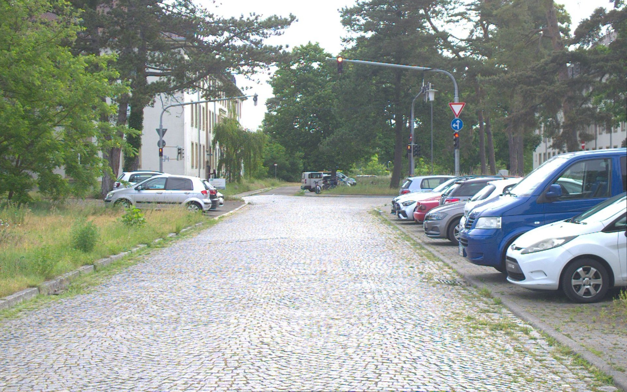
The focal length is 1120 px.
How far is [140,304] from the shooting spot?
13.6m

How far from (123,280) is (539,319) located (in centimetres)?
711

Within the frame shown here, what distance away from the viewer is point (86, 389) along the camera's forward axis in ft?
26.2

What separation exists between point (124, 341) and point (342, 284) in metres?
6.14

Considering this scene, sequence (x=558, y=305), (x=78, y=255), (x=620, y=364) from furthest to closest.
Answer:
1. (x=78, y=255)
2. (x=558, y=305)
3. (x=620, y=364)

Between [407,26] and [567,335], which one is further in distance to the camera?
[407,26]

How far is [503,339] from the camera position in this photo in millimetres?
11215

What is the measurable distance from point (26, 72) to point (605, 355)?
30.9 metres

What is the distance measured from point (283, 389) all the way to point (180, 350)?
2.12m

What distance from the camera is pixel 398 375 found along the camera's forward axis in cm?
860

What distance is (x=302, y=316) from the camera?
1248 cm

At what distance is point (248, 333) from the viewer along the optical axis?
428 inches

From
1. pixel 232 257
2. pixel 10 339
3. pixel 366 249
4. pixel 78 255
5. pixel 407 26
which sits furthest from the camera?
pixel 407 26

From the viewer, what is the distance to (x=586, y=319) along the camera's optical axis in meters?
12.6

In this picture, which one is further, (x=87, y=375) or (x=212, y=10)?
(x=212, y=10)

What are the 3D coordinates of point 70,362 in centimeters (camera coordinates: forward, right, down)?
(943, -203, 142)

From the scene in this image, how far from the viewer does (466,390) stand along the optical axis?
26.5 ft

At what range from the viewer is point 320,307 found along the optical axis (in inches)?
520

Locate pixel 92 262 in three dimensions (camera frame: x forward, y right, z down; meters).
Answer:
(18.62, -3.64, 1.16)

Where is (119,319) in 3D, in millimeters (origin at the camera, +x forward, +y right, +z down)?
(12245, -2099, 1384)

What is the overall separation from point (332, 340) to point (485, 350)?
4.62 feet

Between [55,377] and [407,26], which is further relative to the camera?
[407,26]

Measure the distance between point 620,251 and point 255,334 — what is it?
5.27 m
